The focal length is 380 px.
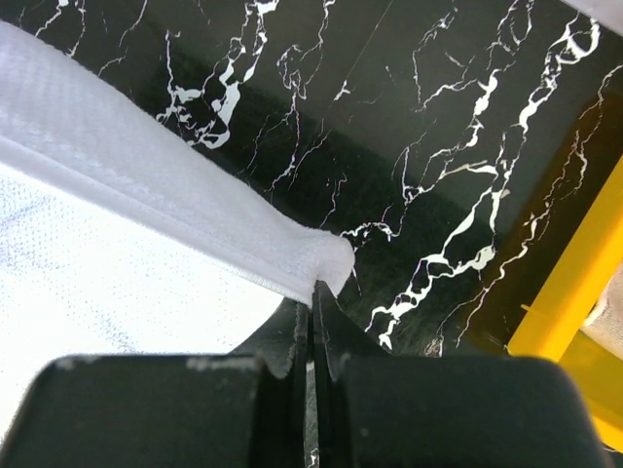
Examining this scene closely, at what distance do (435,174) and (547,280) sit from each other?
112 millimetres

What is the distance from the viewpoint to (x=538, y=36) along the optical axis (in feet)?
0.886

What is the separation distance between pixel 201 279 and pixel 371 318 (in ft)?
0.427

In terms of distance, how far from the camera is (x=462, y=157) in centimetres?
27.7

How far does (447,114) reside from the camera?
27.5cm

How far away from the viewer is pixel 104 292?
23.4cm

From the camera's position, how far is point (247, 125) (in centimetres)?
27.9

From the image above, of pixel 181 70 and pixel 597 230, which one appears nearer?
pixel 597 230

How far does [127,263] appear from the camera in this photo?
228mm

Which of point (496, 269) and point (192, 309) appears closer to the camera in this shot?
point (192, 309)

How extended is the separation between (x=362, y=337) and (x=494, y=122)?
24.6 centimetres

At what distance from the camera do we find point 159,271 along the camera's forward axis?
22.8 centimetres

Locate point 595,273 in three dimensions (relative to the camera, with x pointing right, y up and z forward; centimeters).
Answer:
(16.4, -2.1, 22.0)

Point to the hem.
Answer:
[175,232]

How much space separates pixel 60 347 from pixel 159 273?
0.089m

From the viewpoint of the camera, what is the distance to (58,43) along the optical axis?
0.278 meters

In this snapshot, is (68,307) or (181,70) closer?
(68,307)

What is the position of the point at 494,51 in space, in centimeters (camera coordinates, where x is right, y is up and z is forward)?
(12.9, 13.4, 27.1)
